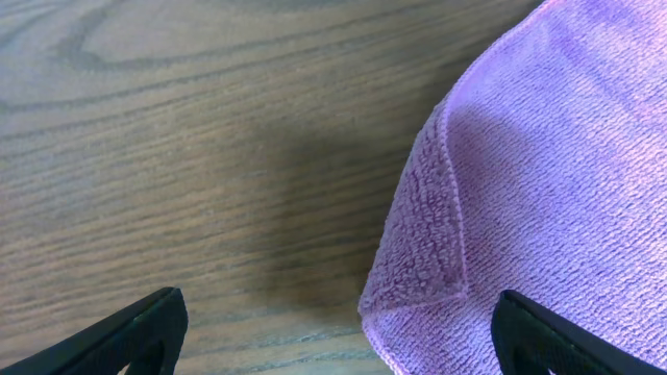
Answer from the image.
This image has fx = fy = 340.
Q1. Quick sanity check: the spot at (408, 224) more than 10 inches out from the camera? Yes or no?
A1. no

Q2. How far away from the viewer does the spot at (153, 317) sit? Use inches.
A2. 3.2

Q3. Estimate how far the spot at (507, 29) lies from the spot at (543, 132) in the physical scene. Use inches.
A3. 2.2

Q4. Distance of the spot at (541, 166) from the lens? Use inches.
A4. 5.8

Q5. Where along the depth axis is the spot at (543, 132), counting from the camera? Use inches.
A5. 5.9

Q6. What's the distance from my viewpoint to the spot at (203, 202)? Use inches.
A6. 6.6

